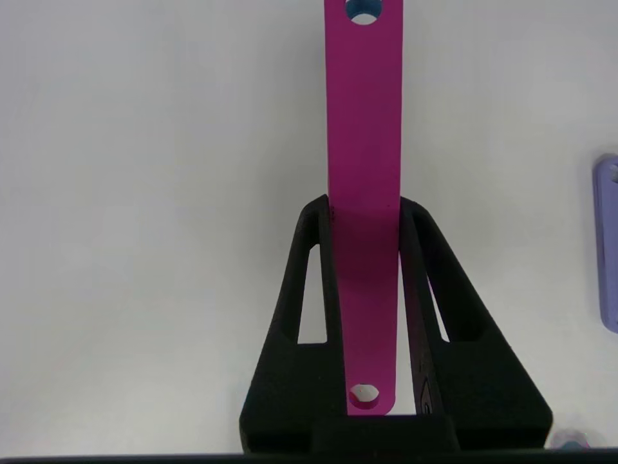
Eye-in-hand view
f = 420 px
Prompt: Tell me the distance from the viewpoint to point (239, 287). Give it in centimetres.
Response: 23.2

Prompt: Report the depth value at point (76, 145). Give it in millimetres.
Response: 251

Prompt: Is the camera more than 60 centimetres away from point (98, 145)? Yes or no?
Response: no

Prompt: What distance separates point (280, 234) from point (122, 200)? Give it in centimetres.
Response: 9.6

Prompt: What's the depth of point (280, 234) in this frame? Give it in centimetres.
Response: 22.9

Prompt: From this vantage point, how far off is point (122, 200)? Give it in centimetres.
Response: 24.6

